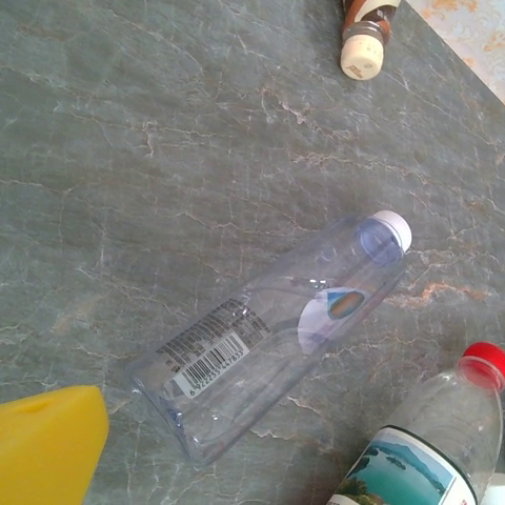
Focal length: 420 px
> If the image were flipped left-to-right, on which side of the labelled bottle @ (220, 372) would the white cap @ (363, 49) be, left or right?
Left
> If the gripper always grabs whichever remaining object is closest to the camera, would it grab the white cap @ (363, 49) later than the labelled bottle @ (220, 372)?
Yes
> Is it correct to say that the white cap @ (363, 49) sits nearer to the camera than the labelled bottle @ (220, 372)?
No
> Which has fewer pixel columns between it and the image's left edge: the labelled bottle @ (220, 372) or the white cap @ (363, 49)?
The labelled bottle
